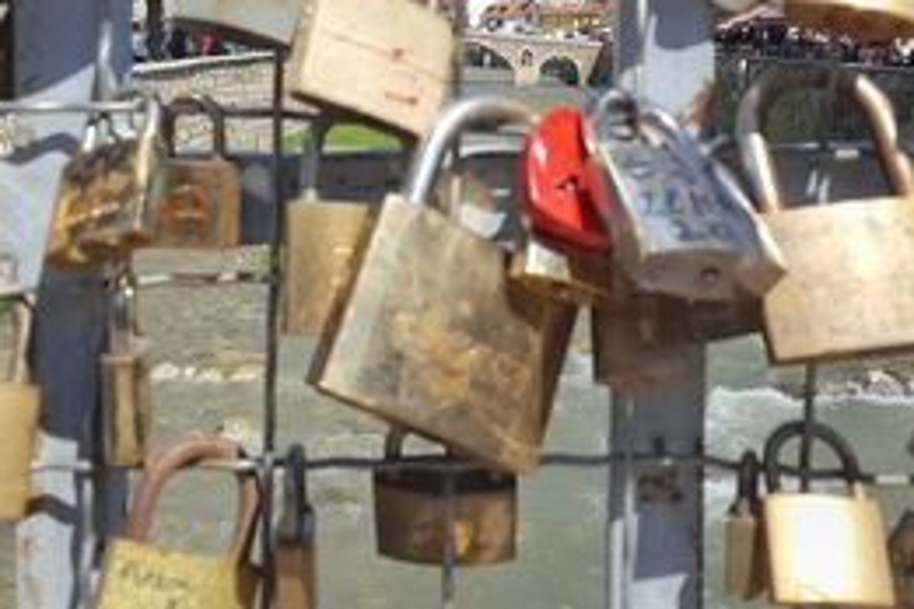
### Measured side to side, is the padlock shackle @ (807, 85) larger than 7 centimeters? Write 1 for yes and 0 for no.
0

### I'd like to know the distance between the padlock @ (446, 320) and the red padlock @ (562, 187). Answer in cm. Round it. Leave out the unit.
4

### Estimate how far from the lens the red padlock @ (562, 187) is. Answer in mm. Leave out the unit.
626

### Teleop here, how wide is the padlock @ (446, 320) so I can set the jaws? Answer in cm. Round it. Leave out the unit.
6

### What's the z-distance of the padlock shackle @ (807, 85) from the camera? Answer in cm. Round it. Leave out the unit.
68

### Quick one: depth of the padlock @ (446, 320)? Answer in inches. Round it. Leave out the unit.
25

